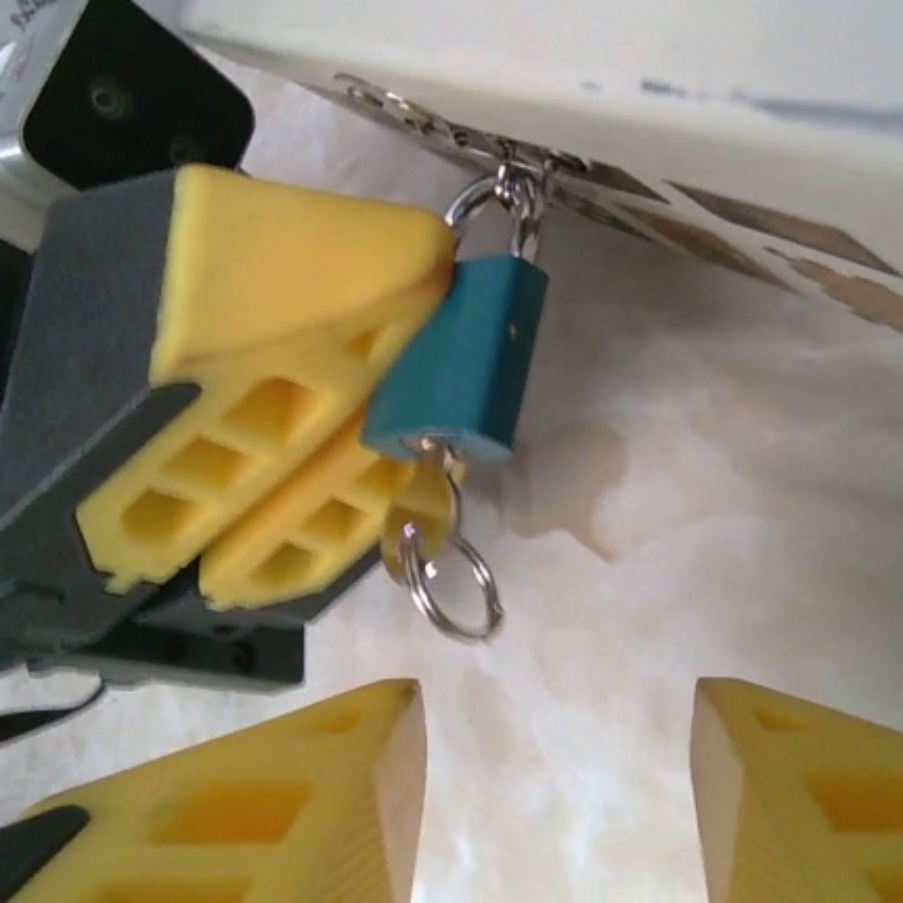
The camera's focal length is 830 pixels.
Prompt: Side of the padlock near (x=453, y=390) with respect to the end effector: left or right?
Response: left

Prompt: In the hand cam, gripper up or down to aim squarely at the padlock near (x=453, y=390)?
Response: up

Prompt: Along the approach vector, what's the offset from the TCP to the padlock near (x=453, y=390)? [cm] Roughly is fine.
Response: about 2 cm

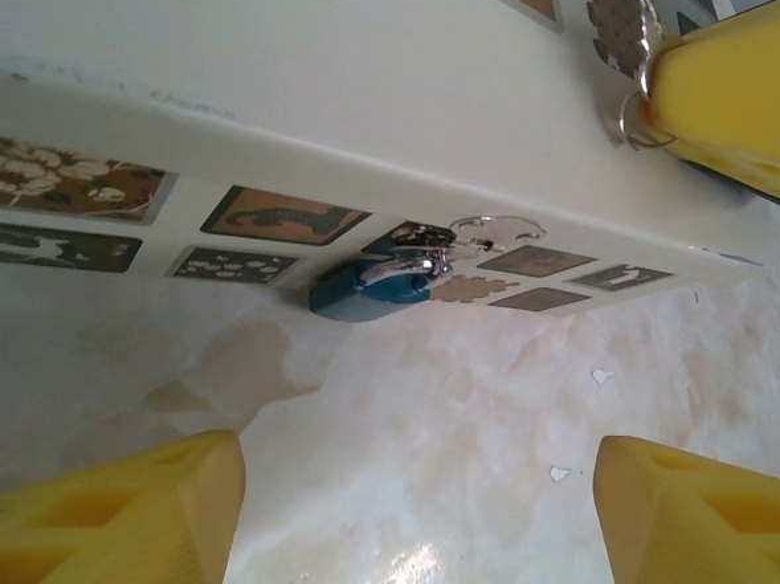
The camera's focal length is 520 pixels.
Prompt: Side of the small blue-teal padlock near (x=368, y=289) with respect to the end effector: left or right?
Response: left

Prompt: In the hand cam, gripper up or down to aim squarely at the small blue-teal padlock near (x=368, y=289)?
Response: up

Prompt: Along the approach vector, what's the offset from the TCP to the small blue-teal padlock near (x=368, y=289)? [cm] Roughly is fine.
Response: about 4 cm

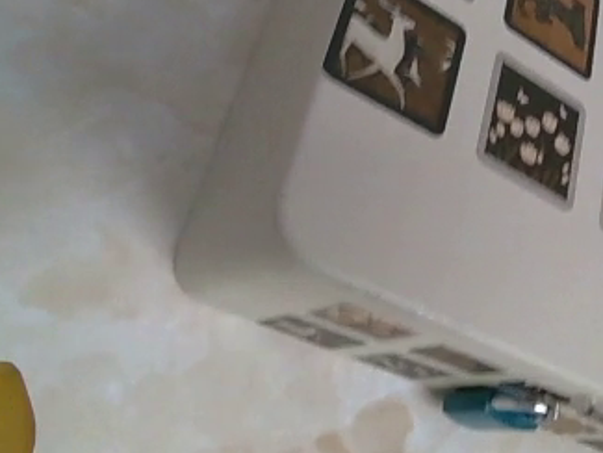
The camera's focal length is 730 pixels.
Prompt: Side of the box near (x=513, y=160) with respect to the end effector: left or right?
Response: right

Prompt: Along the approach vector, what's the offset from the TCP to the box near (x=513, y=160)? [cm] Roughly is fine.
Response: about 12 cm

